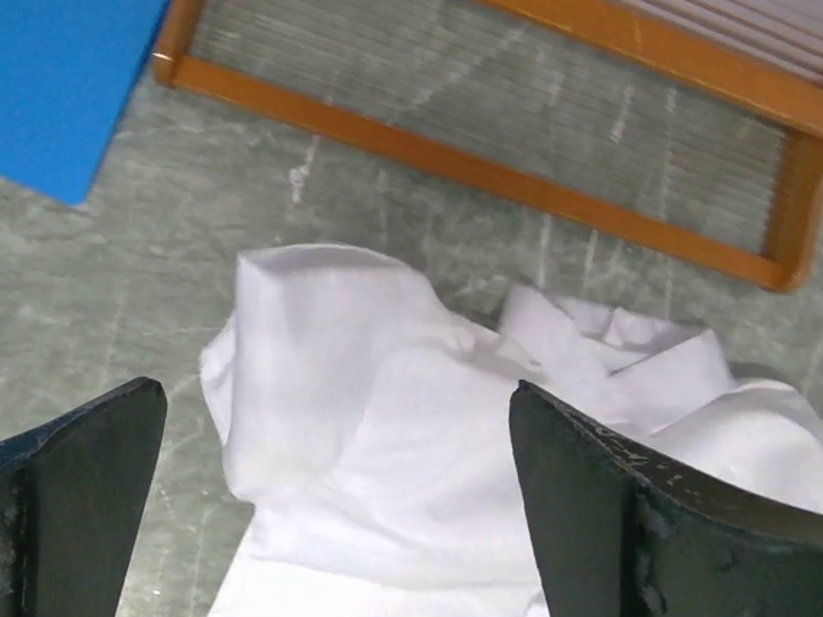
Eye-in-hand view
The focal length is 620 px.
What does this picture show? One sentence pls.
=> A wrist-camera view of a rumpled white cloth lying on a worn grey-green surface, with dark gripper fingers in the foreground.
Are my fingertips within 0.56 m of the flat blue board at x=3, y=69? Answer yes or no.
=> yes
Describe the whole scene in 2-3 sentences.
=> A crumpled white fabric lies on a scuffed grey-green surface, running off the bottom of the view. Two dark gripper fingers come in from the lower left and lower right. A brown frame-like object sits across the top, and a flat blue item is in the upper left corner.
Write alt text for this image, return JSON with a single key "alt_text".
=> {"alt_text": "Crumpled white cloth on a scuffed grey-green surface between two dark gripper fingers, with a brown frame and a flat blue item at the top."}
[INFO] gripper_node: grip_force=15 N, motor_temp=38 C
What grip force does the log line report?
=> 15 N
